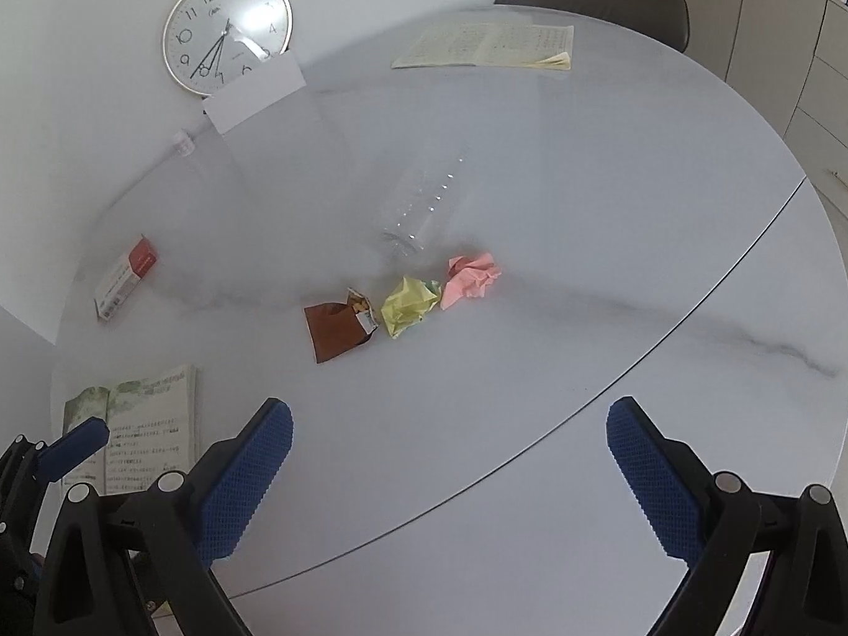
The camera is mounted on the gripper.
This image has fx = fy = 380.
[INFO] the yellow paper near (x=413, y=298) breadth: 32 millimetres
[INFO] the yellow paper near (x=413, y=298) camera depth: 309 millimetres
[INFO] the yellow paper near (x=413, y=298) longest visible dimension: 49 millimetres
